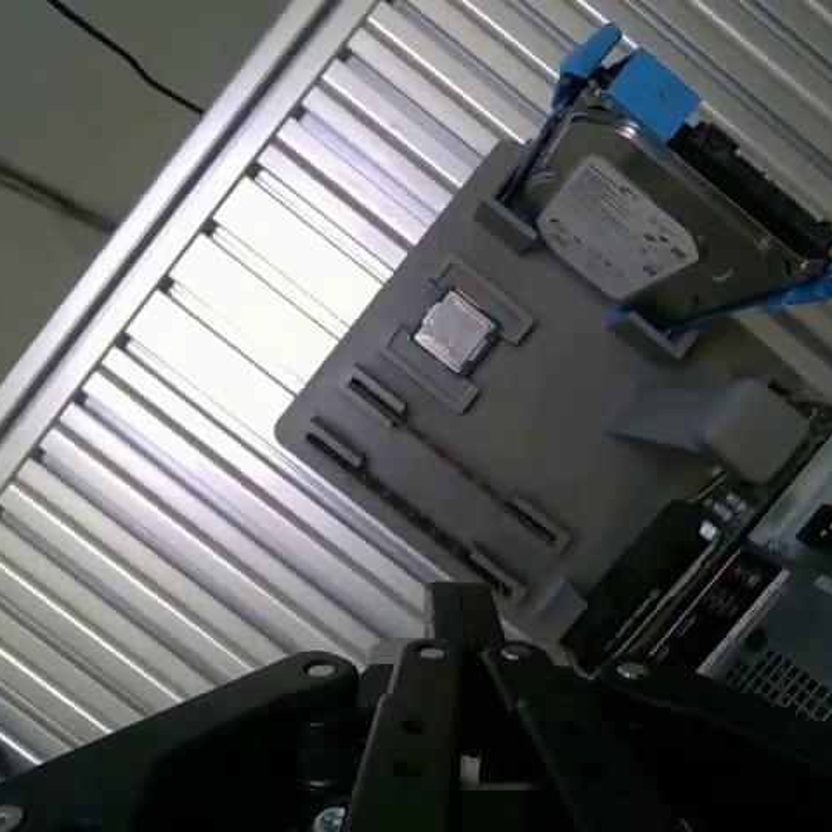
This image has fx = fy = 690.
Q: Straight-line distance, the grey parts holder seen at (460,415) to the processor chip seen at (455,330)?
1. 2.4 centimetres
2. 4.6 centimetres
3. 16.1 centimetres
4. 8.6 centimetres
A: 2.
